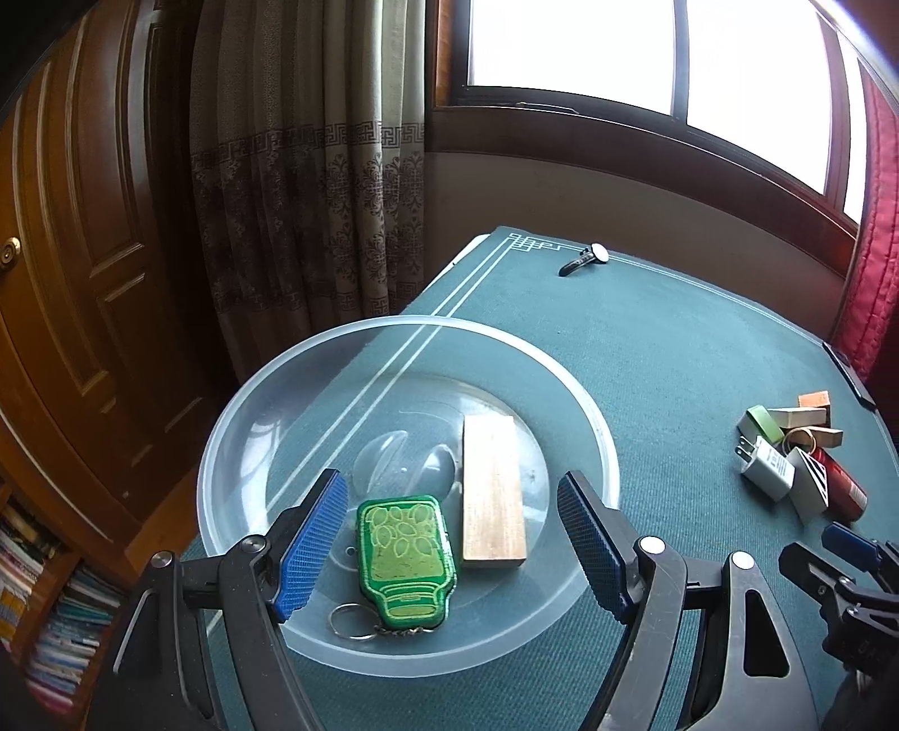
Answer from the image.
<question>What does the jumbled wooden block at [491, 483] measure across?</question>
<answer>3.0 centimeters or so.</answer>
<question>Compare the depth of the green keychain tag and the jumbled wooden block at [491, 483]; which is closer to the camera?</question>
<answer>The green keychain tag, it seems.</answer>
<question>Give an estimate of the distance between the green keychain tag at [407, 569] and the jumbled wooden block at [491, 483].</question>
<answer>Around 6.4 centimeters, point to point.</answer>
